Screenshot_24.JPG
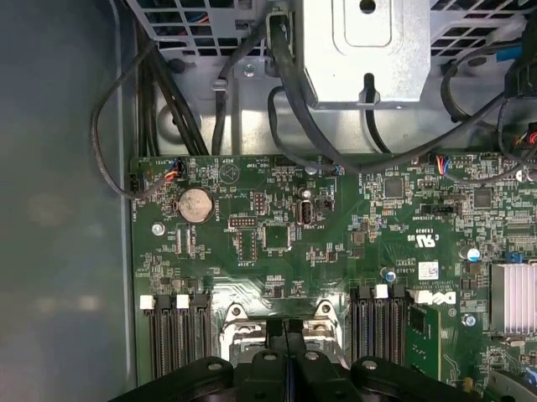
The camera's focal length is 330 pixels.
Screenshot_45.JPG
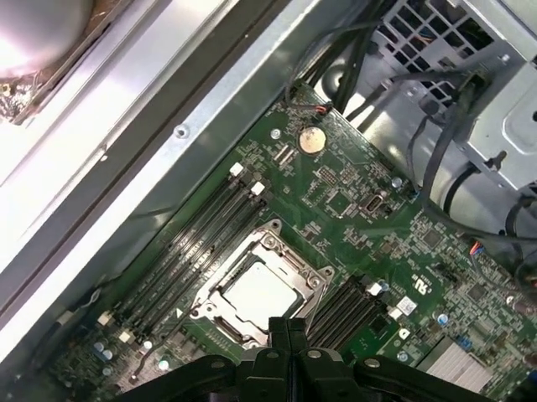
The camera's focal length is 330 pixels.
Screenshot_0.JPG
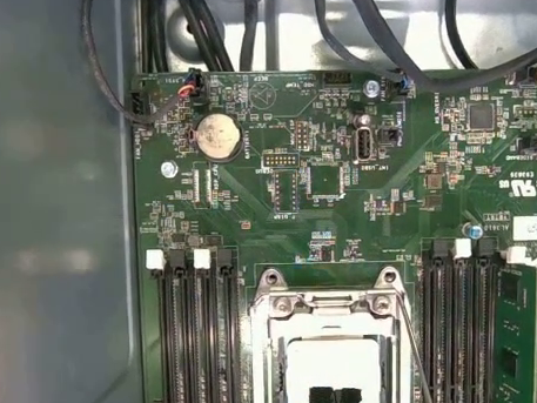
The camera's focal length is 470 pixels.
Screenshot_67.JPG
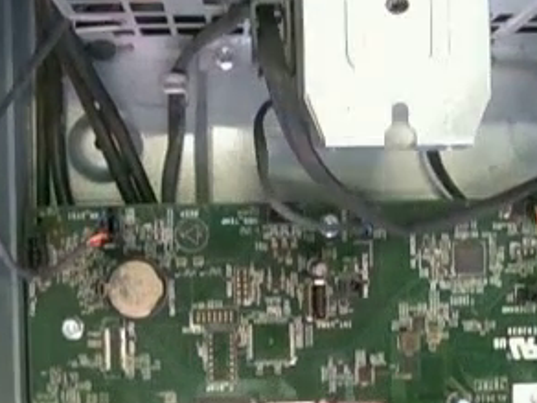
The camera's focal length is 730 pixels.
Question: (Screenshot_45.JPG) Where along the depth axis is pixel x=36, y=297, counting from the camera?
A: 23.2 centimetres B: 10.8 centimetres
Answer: B

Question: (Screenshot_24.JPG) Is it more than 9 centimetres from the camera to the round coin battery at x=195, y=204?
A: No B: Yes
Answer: B

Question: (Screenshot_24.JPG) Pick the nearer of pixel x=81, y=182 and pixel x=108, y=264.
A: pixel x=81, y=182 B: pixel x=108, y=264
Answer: A

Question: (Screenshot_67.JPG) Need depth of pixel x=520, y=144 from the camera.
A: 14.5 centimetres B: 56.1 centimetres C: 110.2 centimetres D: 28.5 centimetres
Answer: D

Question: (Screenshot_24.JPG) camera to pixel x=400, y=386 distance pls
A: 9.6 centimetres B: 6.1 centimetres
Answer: A

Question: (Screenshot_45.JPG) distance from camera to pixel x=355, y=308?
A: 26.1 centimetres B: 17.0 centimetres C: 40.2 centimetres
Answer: A

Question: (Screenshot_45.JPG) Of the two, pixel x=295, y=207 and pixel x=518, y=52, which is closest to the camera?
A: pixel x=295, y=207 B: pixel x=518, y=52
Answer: B

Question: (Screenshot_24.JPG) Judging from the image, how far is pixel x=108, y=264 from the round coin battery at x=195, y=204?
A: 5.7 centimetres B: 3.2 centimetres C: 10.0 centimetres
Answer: A

